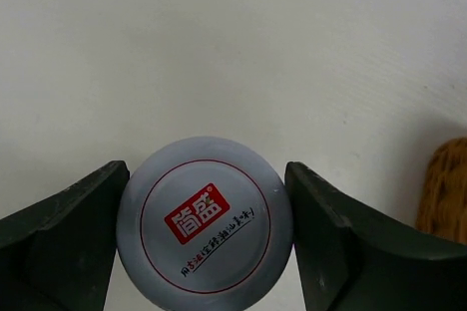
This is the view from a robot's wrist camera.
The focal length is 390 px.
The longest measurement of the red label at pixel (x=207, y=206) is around 2.0 centimeters.
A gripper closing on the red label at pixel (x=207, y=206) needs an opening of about 1.0 centimeters.
